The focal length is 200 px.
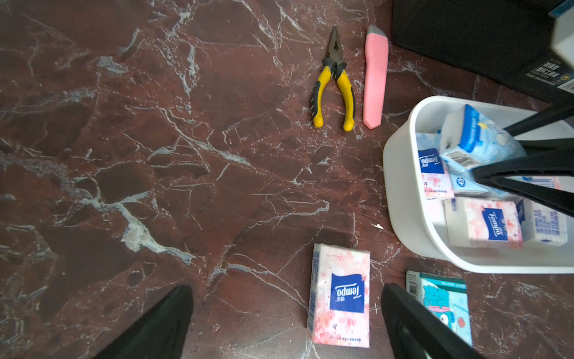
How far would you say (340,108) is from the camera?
0.879 feet

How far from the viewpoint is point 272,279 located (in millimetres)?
198

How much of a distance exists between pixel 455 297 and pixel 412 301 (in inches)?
7.10

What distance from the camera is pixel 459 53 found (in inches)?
12.13

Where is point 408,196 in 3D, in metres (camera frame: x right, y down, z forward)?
(0.119, 0.016, 0.196)

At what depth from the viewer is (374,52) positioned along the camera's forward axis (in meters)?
0.29

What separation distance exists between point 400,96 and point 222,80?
0.25 m

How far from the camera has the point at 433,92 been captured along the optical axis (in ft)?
1.01

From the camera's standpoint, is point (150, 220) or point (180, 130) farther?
point (180, 130)

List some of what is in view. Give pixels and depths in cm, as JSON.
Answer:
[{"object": "long pink bar", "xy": [376, 77], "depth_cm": 27.8}]

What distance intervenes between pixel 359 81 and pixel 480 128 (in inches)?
6.11

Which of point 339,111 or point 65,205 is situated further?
point 339,111

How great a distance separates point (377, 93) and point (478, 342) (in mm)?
293

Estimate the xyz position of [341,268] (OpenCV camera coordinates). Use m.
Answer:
(0.050, 0.077, 0.184)

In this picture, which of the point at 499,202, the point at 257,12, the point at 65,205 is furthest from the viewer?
the point at 257,12

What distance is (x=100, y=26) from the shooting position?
0.771 ft

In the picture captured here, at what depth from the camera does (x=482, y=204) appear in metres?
0.23

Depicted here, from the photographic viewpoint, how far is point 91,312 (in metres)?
0.17
